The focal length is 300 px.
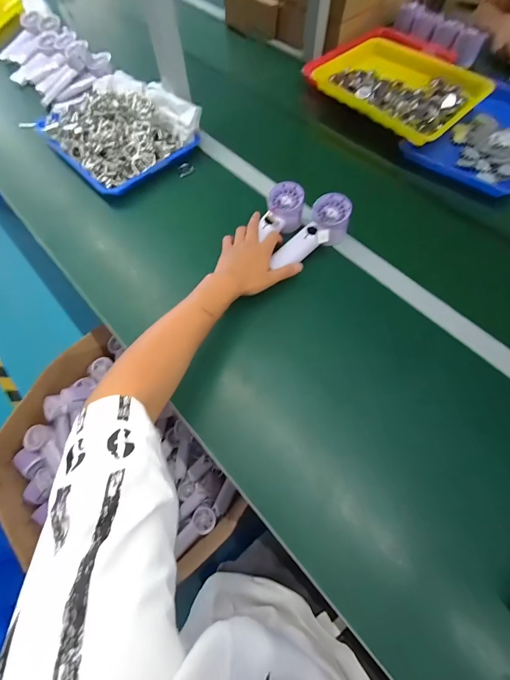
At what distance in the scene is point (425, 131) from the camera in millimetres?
644

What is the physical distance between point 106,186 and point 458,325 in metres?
0.721

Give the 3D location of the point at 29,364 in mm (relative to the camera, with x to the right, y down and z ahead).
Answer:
(-1664, 181, 2183)

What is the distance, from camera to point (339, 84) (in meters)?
0.704

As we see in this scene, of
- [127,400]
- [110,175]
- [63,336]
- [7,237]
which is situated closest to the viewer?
[127,400]

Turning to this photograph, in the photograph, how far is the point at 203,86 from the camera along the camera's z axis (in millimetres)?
839

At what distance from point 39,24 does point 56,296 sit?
1.740m

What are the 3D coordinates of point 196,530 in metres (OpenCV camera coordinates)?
(-0.158, 0.513, 0.798)

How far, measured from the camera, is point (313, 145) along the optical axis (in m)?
0.883

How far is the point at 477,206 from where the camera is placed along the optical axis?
0.601m

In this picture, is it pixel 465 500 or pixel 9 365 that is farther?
pixel 9 365

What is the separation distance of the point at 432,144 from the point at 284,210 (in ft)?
1.297

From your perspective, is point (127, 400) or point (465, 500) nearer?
point (127, 400)

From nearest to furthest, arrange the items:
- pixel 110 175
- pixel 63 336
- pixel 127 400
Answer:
pixel 127 400 < pixel 110 175 < pixel 63 336

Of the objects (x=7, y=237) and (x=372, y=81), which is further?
(x=7, y=237)

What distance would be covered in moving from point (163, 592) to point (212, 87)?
107.8 cm

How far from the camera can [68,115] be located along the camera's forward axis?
2.155 ft

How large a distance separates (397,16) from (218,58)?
0.497m

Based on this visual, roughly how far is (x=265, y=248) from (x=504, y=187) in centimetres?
49.0

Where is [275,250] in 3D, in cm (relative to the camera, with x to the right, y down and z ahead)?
(3.6, -15.6, 52.3)

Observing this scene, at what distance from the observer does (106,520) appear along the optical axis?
19.1 centimetres

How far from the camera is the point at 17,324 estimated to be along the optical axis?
7.162 ft

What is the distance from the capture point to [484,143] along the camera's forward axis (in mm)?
644
